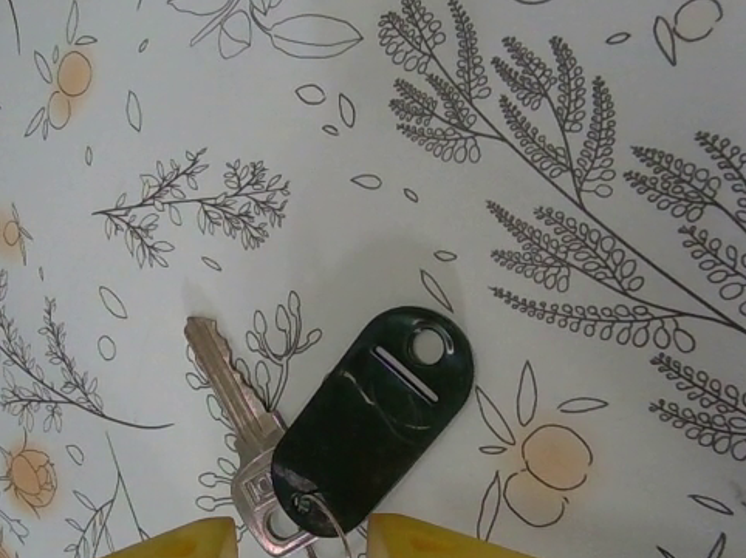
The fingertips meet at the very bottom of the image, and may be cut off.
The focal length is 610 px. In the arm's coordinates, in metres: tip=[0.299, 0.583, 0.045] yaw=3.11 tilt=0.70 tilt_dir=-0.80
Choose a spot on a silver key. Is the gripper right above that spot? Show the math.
Silver key: pixel (234, 436)
Where the gripper would land: (355, 513)
Gap right in the image ≈ -0.030 m
Gap up in the image ≈ 0.011 m
Image right, in the arm's axes = (cos(yaw), sin(yaw)) = (cos(3.11), sin(3.11)) = (-1.000, 0.032)
Image up, in the arm's axes = (-sin(yaw), cos(yaw)) = (-0.032, -1.000)
Move = gap right · image right + gap up · image up = -0.030 · (-1.000, 0.032) + 0.011 · (-0.032, -1.000) = (0.030, -0.012) m
New position = tip + move = (0.299, 0.583) + (0.030, -0.012) = (0.329, 0.571) m
Length of the move = √(0.030² + (-0.012)²) = 0.032 m
Lined up (within 0.02 m)? 0.032 ≥ 0.02, so no
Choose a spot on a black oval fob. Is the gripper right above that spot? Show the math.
Black oval fob: pixel (372, 405)
Where the gripper would land: (355, 513)
Gap right in the image ≈ 0.003 m
Gap up in the image ≈ 0.020 m
Image right, in the arm's axes = (cos(yaw), sin(yaw)) = (cos(3.11), sin(3.11)) = (-1.000, 0.032)
Image up, in the arm's axes = (-sin(yaw), cos(yaw)) = (-0.032, -1.000)
Move = gap right · image right + gap up · image up = 0.003 · (-1.000, 0.032) + 0.020 · (-0.032, -1.000) = (-0.004, -0.020) m
New position = tip + move = (0.299, 0.583) + (-0.004, -0.020) = (0.295, 0.563) m
Length of the move = √((-0.004)² + (-0.020)²) = 0.02040 m
Lined up (within 0.02 m)? 0.02040 ≥ 0.02, so no
